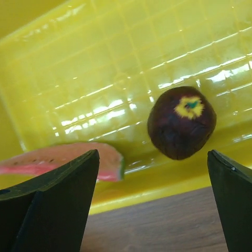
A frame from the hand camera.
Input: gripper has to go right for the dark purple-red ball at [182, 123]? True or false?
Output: true
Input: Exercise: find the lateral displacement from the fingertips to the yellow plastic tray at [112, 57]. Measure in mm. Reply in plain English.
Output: Close to 46 millimetres to the left.
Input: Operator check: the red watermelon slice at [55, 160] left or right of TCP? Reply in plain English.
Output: Confirmed: left.
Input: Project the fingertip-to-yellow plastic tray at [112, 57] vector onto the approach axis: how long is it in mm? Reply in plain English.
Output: Approx. 135 millimetres.
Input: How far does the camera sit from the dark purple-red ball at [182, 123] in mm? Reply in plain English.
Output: The dark purple-red ball at [182, 123] sits about 179 millimetres away.
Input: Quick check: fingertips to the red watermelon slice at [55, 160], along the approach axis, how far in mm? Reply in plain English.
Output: About 37 millimetres, forward only.
